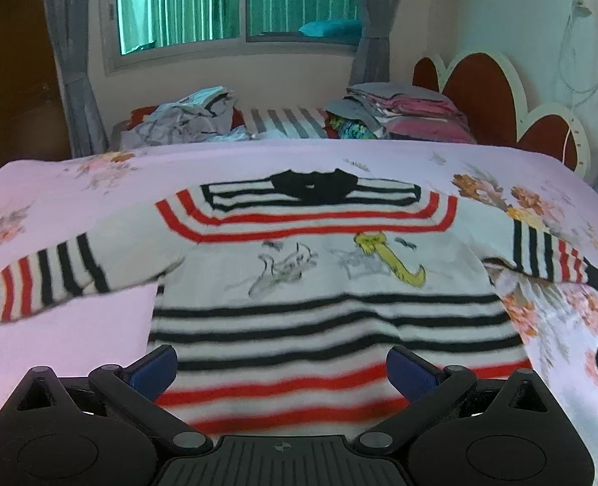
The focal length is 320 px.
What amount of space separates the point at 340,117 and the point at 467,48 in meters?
0.919

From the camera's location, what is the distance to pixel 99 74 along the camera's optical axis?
1492mm

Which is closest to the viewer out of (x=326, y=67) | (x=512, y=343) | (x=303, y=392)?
(x=303, y=392)

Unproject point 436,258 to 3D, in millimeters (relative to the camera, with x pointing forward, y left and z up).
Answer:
(405, -187, -18)

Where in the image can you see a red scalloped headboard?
(492,91)

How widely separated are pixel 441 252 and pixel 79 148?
2.031 metres

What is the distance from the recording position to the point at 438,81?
1636 millimetres

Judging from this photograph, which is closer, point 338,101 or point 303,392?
point 303,392

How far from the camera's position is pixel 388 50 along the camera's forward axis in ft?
5.792

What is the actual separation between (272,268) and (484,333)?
0.262 metres

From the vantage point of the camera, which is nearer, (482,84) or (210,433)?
(210,433)

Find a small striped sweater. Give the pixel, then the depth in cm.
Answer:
(326, 284), 35.8 cm

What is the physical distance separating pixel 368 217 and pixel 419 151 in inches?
14.76

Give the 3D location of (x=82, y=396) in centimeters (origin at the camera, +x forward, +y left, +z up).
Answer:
(7.1, 6.5, -4.5)

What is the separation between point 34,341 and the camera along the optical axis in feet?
0.844

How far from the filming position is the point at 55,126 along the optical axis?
151.9 centimetres

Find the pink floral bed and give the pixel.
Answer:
(70, 199)

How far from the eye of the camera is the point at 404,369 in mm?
113

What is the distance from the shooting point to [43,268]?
337 mm

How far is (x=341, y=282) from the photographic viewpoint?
1.182ft
